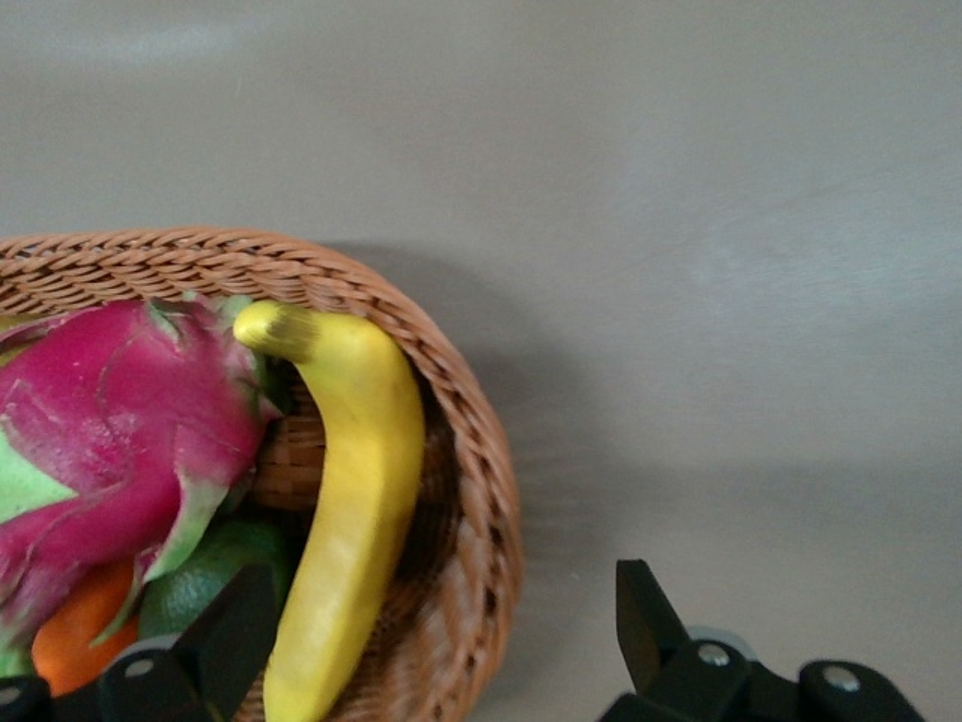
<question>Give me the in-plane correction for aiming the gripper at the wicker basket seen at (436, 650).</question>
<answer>0.3 in to the left and 2.7 in down</answer>
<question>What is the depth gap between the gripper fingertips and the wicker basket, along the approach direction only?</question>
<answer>2.8 in</answer>
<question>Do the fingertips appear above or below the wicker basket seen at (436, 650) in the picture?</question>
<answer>above</answer>
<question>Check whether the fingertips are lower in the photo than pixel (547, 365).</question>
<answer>yes</answer>
